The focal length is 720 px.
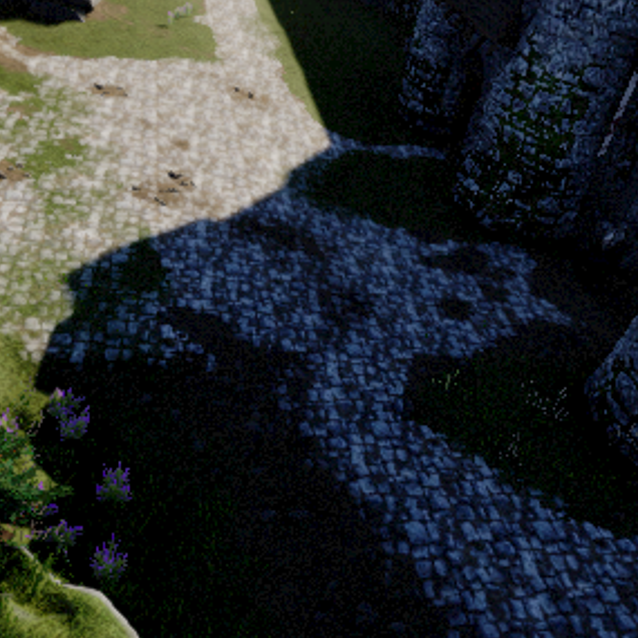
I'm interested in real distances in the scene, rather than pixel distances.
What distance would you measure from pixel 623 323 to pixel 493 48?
993 centimetres

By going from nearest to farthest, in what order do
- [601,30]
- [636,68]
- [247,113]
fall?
[601,30], [636,68], [247,113]

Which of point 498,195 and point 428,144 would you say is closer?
point 498,195

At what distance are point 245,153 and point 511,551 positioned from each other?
16587mm

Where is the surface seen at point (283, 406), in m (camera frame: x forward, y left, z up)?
(15.39, 0.73, -1.92)

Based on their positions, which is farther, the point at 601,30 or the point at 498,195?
the point at 498,195

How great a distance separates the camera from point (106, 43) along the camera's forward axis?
31.0m

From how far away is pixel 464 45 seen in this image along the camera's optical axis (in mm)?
28789

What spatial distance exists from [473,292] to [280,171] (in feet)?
26.1

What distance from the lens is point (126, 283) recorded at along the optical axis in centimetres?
1735

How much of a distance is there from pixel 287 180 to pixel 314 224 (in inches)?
107

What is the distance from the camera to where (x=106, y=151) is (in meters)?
22.9

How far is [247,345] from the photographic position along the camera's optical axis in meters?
16.7

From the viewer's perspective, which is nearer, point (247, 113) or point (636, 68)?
point (636, 68)

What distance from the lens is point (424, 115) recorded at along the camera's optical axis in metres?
30.9

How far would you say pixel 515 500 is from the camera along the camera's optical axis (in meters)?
14.3

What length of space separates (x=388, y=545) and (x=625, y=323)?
13022mm

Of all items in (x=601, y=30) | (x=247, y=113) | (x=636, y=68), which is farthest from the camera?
(x=247, y=113)

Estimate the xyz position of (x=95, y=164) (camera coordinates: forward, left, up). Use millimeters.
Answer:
(22005, 6584, 4507)

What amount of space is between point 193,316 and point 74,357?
2.89 m

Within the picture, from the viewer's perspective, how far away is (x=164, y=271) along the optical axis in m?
18.1

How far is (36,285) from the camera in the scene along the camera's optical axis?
16630 mm

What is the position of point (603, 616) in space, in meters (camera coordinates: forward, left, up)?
(12.34, -5.15, -5.39)
